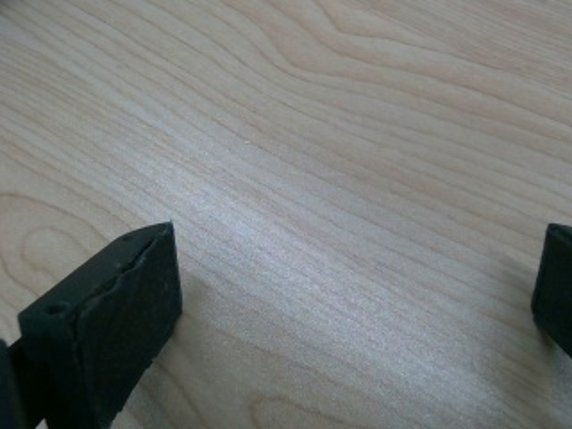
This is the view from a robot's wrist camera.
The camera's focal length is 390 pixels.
**Give the depth of the spot at pixel 361,281 relative to the camera.
[A] 5.7 centimetres [B] 10.0 centimetres**
[B]

**Which one is farther, camera-wise: the spot at pixel 422,47 or the spot at pixel 13,233?
[A] the spot at pixel 13,233 [B] the spot at pixel 422,47**
[B]

**Could you estimate how far the spot at pixel 324,274 is from the camera?
[A] 18.9 centimetres [B] 10.2 centimetres**
[B]

**Where along the depth axis is the spot at pixel 499,192, counting from the camera?
[A] 10.8 centimetres [B] 23.2 centimetres**
[A]

**Tell me the distance from the camera to the spot at pixel 267,311.
[A] 4.0 centimetres [B] 6.3 centimetres [C] 9.9 centimetres [D] 15.4 centimetres**
[C]

